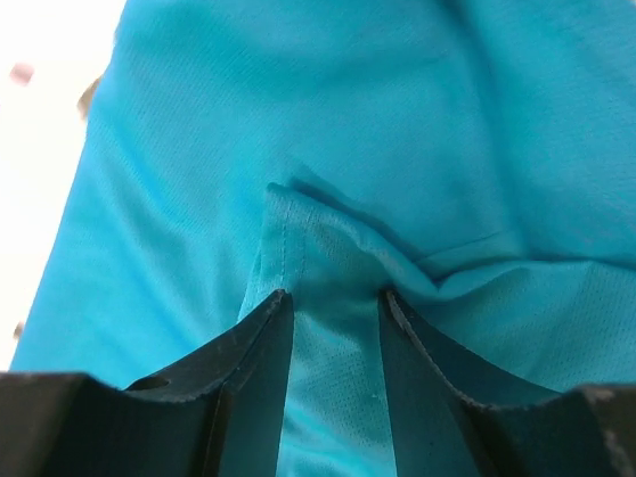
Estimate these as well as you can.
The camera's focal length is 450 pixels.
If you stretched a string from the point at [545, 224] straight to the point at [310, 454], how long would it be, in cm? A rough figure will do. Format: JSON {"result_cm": 13}
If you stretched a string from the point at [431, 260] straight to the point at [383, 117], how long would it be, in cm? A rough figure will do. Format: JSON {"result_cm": 4}
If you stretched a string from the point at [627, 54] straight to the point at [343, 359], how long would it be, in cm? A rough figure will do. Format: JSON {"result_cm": 12}
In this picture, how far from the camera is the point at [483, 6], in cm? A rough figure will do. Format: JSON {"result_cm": 10}
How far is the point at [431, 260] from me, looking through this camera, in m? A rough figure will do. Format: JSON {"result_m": 0.13}
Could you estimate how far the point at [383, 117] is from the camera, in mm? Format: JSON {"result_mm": 119}
